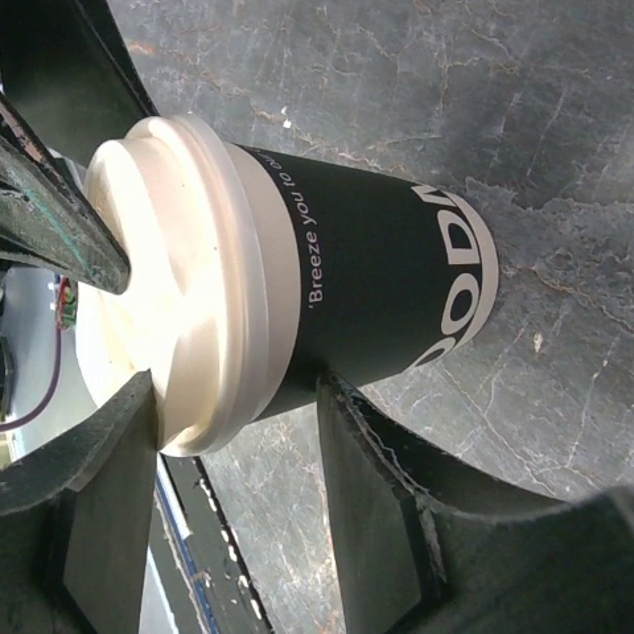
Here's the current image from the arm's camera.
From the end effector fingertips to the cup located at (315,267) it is 41 millimeters.
